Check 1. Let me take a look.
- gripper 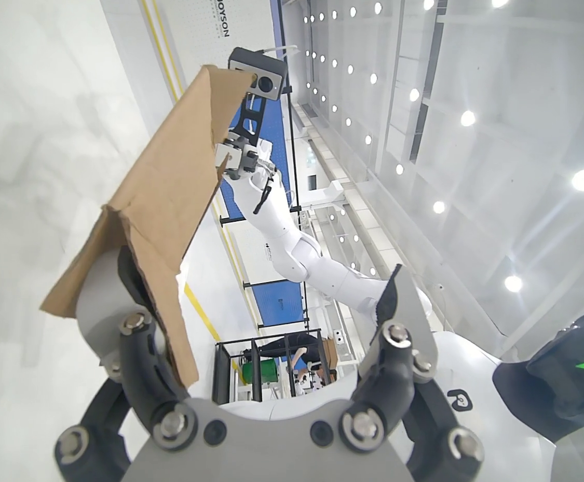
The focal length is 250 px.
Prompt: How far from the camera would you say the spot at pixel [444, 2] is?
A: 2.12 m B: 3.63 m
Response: B: 3.63 m

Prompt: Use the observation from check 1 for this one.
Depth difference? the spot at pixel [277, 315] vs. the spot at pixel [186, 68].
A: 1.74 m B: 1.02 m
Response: A: 1.74 m

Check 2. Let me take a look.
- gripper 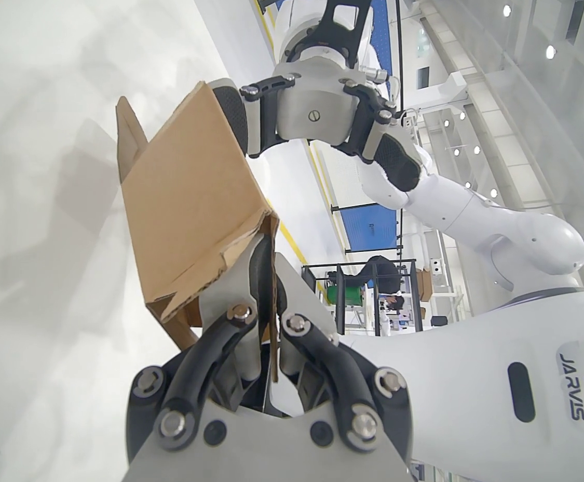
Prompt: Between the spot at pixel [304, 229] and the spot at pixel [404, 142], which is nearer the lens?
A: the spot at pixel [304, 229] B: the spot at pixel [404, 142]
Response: B: the spot at pixel [404, 142]

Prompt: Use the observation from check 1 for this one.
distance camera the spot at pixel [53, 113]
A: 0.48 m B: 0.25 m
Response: B: 0.25 m

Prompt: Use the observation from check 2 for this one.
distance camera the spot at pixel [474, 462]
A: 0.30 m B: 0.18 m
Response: A: 0.30 m

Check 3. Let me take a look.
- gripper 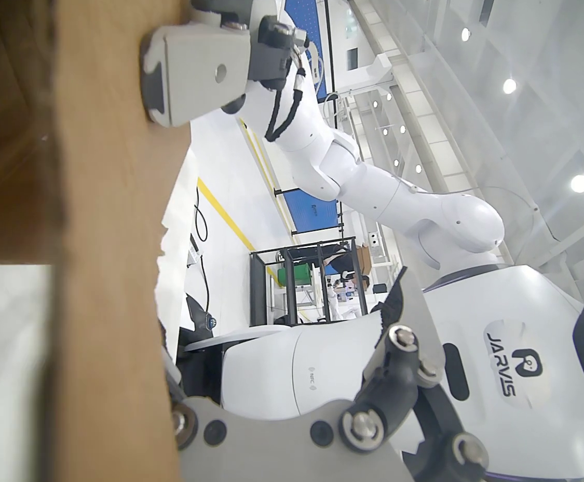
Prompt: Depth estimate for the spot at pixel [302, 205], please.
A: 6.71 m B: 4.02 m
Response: B: 4.02 m

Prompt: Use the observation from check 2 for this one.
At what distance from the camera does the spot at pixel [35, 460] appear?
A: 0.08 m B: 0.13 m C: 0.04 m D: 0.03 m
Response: B: 0.13 m

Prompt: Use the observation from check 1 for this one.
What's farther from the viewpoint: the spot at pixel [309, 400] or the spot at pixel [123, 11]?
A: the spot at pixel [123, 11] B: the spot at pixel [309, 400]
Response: A: the spot at pixel [123, 11]

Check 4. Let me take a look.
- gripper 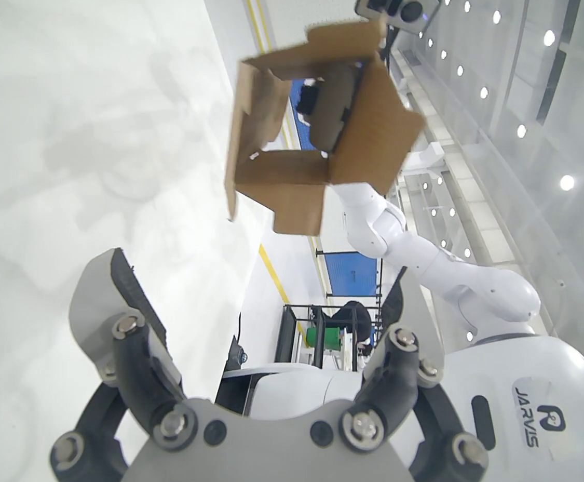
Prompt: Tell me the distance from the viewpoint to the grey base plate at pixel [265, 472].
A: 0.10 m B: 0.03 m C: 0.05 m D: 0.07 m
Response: C: 0.05 m

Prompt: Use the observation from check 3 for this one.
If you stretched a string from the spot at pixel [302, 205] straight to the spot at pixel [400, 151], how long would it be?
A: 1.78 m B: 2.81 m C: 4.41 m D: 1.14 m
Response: B: 2.81 m

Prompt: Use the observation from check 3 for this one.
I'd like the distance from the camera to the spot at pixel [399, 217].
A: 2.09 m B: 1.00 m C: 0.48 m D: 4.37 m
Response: C: 0.48 m

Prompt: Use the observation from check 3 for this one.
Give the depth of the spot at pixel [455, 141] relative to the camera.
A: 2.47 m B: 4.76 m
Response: B: 4.76 m

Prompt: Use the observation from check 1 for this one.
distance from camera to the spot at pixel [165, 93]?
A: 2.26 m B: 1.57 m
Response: A: 2.26 m

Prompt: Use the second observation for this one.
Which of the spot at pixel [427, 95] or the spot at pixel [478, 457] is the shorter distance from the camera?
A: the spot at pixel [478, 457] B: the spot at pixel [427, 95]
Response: A: the spot at pixel [478, 457]

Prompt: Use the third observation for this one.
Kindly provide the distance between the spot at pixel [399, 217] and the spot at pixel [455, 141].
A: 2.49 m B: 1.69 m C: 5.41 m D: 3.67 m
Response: C: 5.41 m

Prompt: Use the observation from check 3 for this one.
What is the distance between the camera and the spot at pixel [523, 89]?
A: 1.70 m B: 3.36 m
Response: B: 3.36 m

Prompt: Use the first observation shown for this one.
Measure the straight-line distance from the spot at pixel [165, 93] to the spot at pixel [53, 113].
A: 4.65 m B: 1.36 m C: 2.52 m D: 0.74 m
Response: C: 2.52 m

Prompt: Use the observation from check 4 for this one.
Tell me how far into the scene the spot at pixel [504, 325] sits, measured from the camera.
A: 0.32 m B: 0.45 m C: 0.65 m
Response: B: 0.45 m

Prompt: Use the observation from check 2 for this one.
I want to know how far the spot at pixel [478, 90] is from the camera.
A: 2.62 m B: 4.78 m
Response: B: 4.78 m

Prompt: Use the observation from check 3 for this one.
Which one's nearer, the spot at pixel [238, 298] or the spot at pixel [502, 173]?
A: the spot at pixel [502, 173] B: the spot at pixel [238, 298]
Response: B: the spot at pixel [238, 298]

